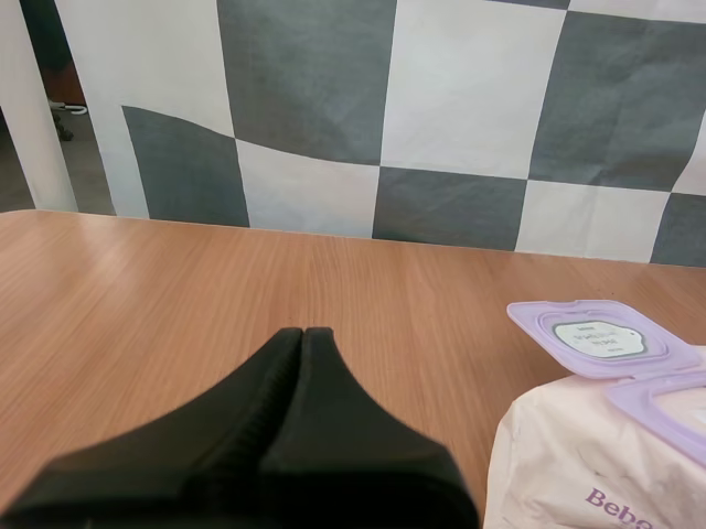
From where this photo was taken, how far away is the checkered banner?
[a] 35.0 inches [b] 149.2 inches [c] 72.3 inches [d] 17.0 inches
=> [d] 17.0 inches
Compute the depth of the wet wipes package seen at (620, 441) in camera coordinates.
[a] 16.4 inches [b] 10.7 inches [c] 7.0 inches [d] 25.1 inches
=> [c] 7.0 inches
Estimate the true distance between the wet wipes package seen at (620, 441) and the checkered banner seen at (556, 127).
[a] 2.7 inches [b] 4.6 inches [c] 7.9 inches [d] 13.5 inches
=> [d] 13.5 inches
